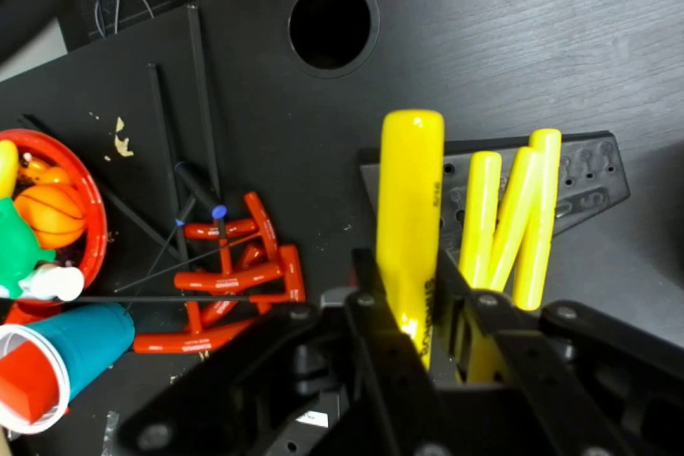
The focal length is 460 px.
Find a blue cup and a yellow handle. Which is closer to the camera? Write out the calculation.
Blue cup: at (89, 333), depth: about 44.3 cm
Yellow handle: at (413, 137), depth: about 14.2 cm
Depths: 14.2 < 44.3
Closer to the camera: yellow handle
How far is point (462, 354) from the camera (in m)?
0.132
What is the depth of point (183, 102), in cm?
44.8
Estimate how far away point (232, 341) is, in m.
0.109
